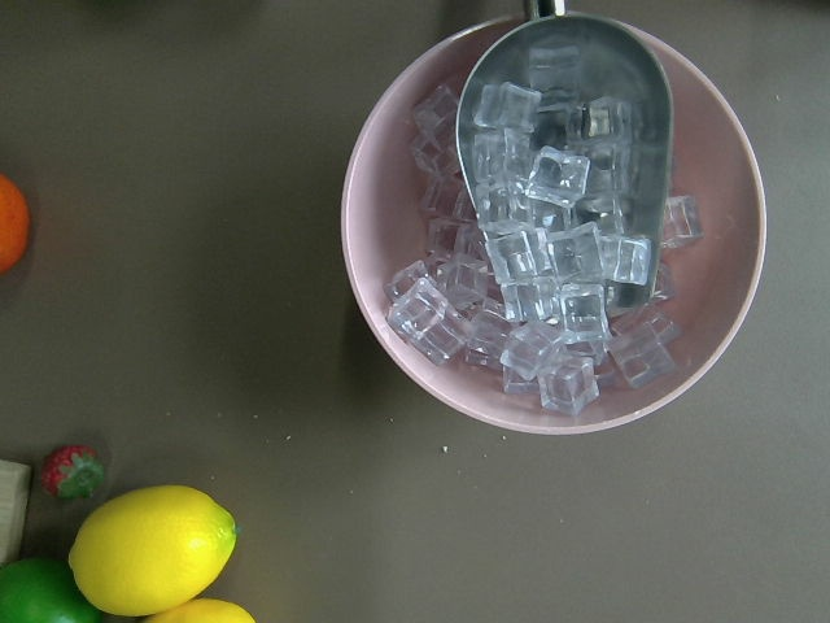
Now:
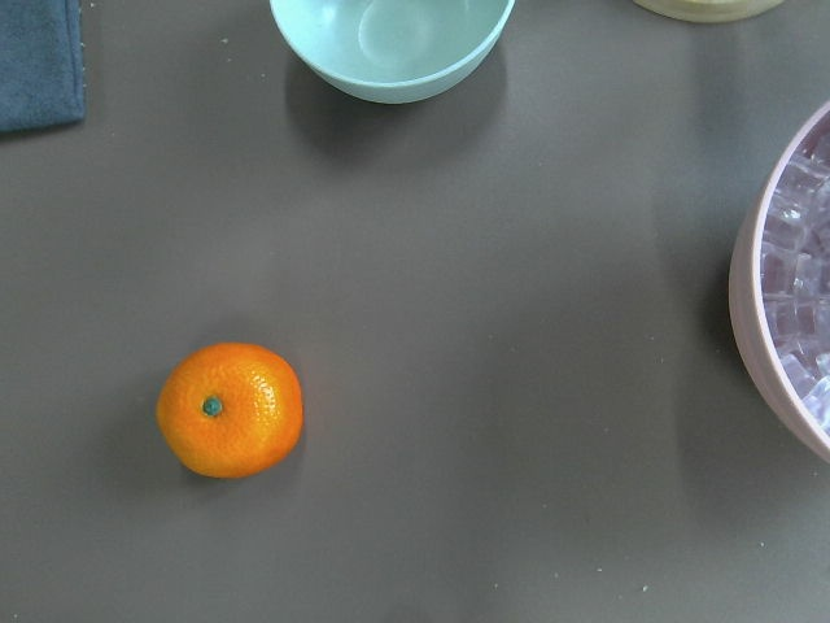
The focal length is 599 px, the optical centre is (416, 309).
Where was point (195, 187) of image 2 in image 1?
out of view
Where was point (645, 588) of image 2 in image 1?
[289, 437]
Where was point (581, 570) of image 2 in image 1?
[241, 414]
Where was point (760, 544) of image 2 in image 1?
[390, 420]
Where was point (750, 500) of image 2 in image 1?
[391, 384]
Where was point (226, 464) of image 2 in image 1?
out of view
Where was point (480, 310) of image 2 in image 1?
[207, 181]
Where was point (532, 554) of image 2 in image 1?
[203, 394]
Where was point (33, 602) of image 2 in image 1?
out of view
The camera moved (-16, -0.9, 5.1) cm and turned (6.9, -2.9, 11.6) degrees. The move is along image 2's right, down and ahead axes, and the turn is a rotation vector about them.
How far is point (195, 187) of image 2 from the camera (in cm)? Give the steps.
Match in image 1: out of view, so can't triangulate
Depth ≈ 37.0 cm
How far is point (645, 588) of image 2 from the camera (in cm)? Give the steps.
Match in image 1: (289, 437)
Lens distortion: small
Corrected for the turn = (289, 437) rotated by (-6.9, 2.9, -11.6) degrees = (353, 534)
Shift in x = 353 - 645 = -292 px
Pixels from centre = 353 - 416 = -63 px
Depth = (focal length × move right - pixels from centre × move ahead) / shift = (599 × (-16) - (-63) × 5.1) / (-292) = (-9584 - (-321.3)) / (-292) = -9262.7 / (-292) = 31.7 cm
